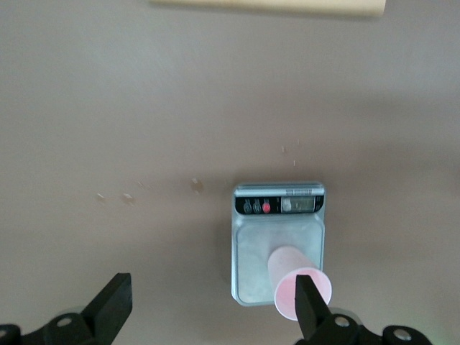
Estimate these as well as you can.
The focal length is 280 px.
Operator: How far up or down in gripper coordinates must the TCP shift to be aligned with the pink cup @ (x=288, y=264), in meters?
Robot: down: 0.075 m
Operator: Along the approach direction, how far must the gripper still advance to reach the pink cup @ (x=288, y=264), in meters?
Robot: 0.204 m
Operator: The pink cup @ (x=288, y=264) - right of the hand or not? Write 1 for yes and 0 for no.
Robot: 1
